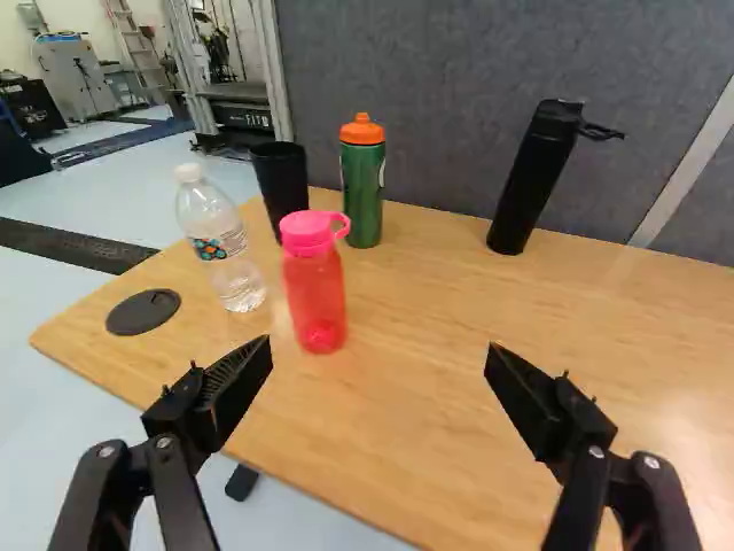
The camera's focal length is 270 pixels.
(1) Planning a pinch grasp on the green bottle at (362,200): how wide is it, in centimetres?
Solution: Around 7.2cm across.
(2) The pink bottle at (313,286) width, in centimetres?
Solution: 6.2cm or so.
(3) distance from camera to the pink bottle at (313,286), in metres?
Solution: About 0.285m from the camera.
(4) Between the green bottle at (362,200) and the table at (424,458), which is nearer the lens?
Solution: Closer: the table
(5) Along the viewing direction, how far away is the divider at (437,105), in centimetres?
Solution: Roughly 56.9cm.
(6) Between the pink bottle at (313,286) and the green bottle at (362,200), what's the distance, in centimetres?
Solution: The distance is about 24.1cm.
